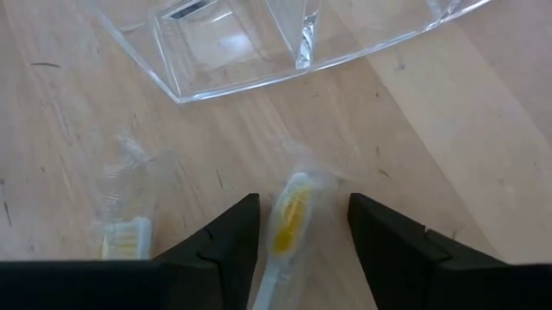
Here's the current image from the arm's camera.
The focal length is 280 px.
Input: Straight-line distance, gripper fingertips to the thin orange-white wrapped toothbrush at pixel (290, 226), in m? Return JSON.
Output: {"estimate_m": 0.011}
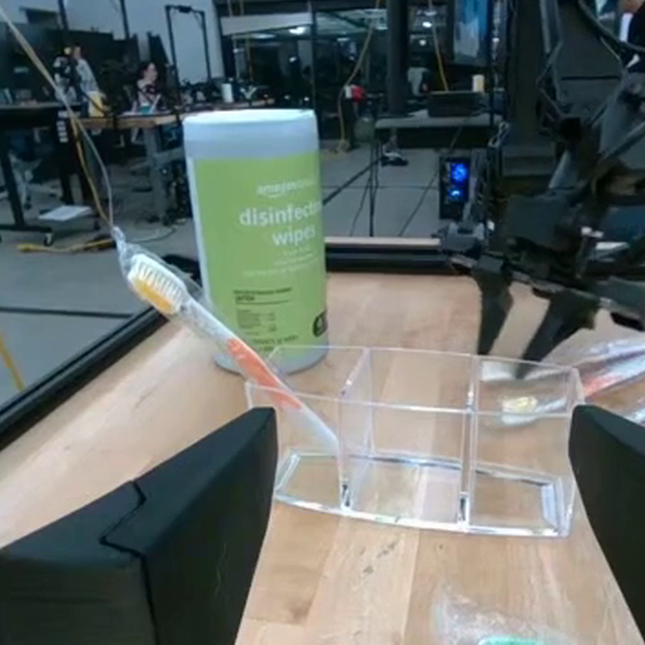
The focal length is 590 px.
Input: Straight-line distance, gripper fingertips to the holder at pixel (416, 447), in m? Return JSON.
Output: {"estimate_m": 0.315}
